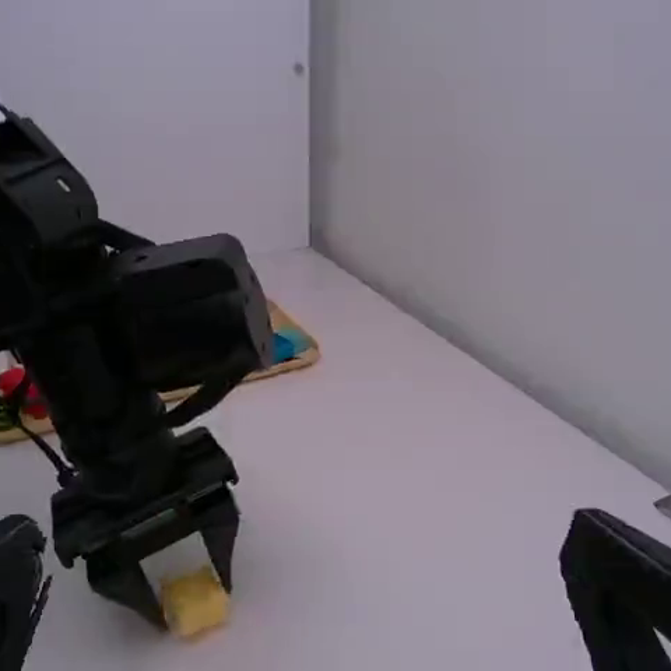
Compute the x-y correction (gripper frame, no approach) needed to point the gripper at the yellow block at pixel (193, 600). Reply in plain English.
In the gripper's frame, pointing the fingers straight at the yellow block at pixel (193, 600) calls for a shift of 2.8 inches left and 8.9 inches down.
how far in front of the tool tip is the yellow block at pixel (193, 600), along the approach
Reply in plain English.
Measured along the approach axis, the fingertips are short of the yellow block at pixel (193, 600) by 6.7 inches.
